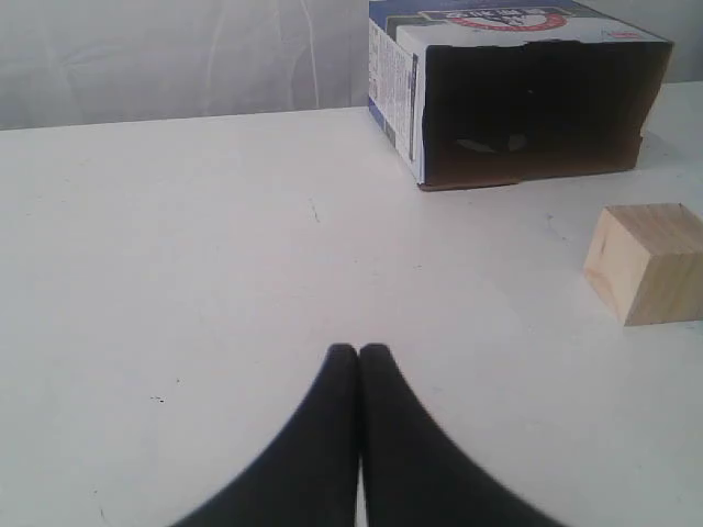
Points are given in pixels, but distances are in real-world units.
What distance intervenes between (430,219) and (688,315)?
0.21 m

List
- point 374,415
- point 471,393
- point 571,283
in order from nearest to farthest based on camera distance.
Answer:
point 374,415 < point 471,393 < point 571,283

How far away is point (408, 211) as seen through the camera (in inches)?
19.61

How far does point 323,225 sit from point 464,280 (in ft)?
0.44

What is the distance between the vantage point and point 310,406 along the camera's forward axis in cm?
8.9

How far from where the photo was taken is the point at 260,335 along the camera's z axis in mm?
363

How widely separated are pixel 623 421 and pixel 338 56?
575 millimetres

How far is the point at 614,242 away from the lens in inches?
14.81

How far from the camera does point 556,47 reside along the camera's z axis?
0.47 metres

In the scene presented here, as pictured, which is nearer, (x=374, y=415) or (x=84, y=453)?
(x=374, y=415)

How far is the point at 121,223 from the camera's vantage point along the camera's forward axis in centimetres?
48.0

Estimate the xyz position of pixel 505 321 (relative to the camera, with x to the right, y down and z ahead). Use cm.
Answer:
(10.8, 5.7, 37.7)

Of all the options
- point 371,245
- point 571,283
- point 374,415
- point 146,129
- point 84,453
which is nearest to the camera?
point 374,415

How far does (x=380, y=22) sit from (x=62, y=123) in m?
0.45

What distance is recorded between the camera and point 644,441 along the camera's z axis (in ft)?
0.98

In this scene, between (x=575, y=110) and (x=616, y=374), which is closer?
(x=616, y=374)

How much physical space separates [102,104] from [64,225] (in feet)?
1.00

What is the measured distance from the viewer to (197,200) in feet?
1.69

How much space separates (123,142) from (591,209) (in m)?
0.50

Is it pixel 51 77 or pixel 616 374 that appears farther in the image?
pixel 51 77

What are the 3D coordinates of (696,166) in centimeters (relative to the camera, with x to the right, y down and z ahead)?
(36.6, -7.7, 57.6)

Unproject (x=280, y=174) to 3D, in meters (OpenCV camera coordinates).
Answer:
(-0.072, -0.067, 0.557)

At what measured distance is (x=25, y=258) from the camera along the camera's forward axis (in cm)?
43.6
